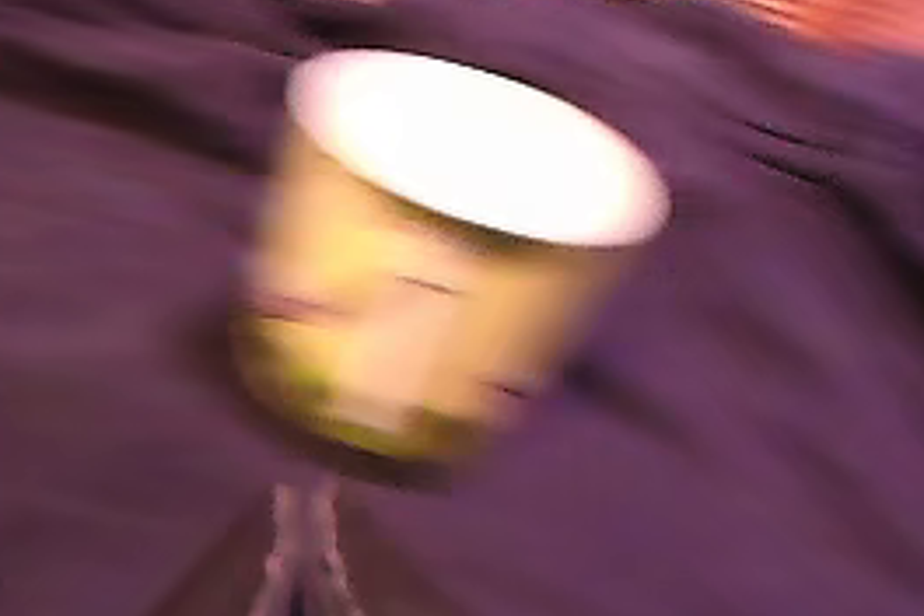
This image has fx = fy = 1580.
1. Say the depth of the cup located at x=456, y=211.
Around 36.6 cm.
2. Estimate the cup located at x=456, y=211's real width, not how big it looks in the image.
8.5 cm, roughly.
